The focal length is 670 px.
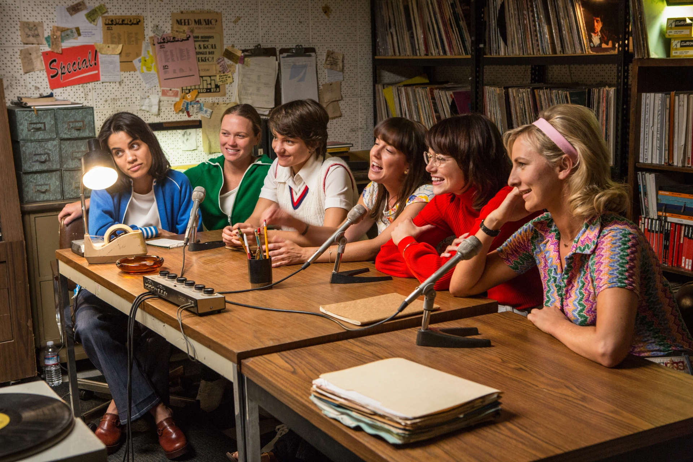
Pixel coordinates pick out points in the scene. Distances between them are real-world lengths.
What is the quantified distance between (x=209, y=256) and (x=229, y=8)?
2.09 metres

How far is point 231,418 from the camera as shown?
9.00 ft

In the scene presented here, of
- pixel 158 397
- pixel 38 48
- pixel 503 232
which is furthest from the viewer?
pixel 38 48

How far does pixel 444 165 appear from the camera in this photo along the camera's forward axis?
6.63ft

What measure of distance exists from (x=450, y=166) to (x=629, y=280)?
0.76 meters

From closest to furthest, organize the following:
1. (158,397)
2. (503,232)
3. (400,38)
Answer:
1. (503,232)
2. (158,397)
3. (400,38)

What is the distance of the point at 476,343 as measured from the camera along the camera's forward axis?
1460 mm

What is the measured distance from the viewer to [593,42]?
2887 millimetres

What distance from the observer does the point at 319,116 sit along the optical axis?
8.89 feet

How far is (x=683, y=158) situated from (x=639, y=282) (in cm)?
146

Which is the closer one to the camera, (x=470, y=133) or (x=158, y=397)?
(x=470, y=133)

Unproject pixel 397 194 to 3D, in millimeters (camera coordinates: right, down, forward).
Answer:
(185, -132, 2457)

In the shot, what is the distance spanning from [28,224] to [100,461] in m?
2.58

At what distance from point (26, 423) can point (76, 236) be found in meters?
2.00

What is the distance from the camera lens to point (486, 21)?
136 inches

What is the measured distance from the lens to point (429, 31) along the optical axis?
12.7ft

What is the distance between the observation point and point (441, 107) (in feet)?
12.7

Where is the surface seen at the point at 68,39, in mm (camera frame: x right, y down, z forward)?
(-1431, -984, 3467)

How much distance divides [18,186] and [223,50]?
1.41 metres

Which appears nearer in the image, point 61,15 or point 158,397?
point 158,397

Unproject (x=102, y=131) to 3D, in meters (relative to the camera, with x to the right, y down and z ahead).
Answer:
(-0.99, -0.40, 2.73)

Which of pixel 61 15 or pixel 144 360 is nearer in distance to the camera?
pixel 144 360

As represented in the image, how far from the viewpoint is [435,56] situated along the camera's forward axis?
3.84m
